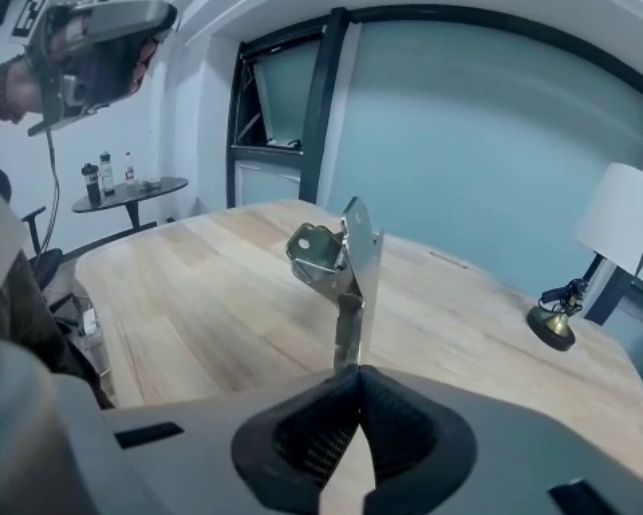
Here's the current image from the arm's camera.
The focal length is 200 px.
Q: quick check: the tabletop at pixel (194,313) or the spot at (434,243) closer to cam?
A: The tabletop at pixel (194,313)
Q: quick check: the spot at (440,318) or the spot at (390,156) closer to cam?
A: The spot at (440,318)
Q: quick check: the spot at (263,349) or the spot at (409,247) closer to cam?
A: The spot at (263,349)
